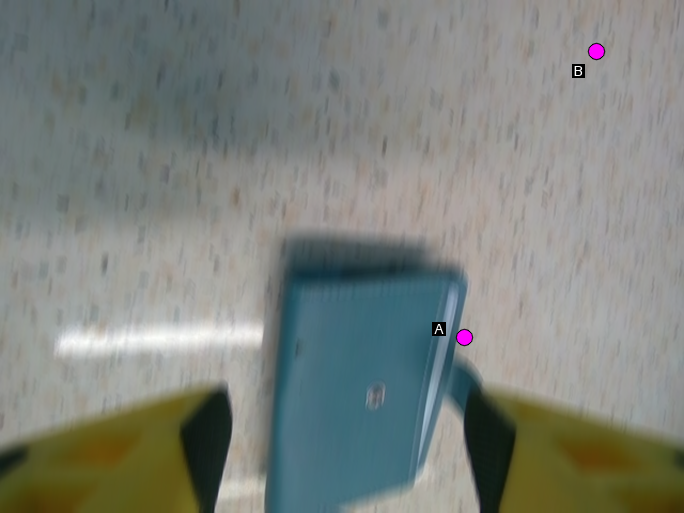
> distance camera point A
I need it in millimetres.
~196 mm
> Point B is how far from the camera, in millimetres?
~171 mm
